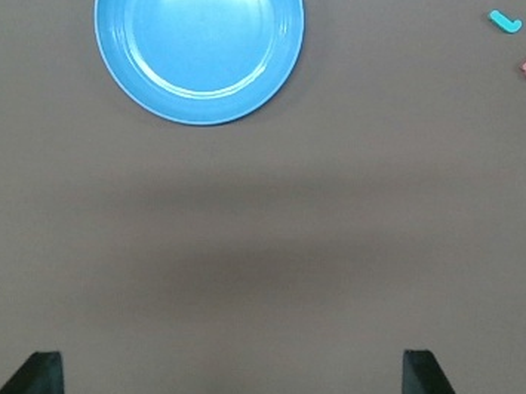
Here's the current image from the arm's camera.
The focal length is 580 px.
> how much to move the arm left or right and up or down so it lines up with the blue plate seen at (x=199, y=2)
Report lengths in millimeters. A rough figure will do. Spell it out.
sixty-one millimetres left, one hundred sixty-seven millimetres up
> How far ahead of the fingertips, along the gripper's axis, is the blue plate seen at (x=199, y=2) in millimeters? A rough figure will do. Spell it out.
four hundred eleven millimetres
